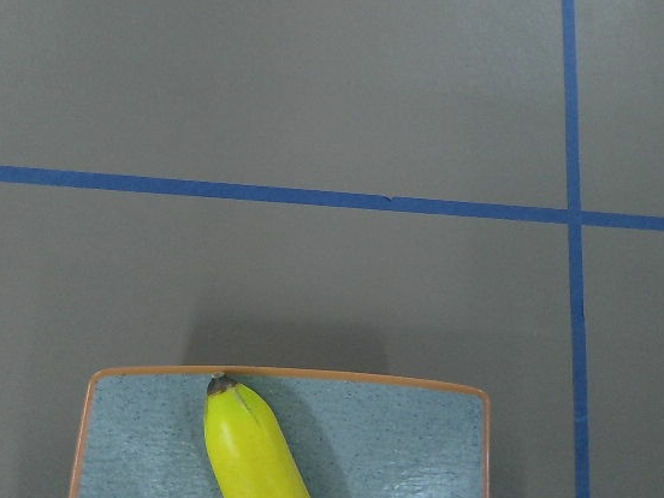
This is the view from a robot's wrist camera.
nearer of point <659, 454> and point <335, 450>: point <335, 450>
point <112, 61> camera depth: 36.1 centimeters
depth reading for point <531, 361>: 37.7 centimeters
distance camera to point <466, 21>: 40.6 centimeters
measured depth of point <285, 0>: 38.7 centimeters
point <581, 322> range from camera: 38.7 centimeters
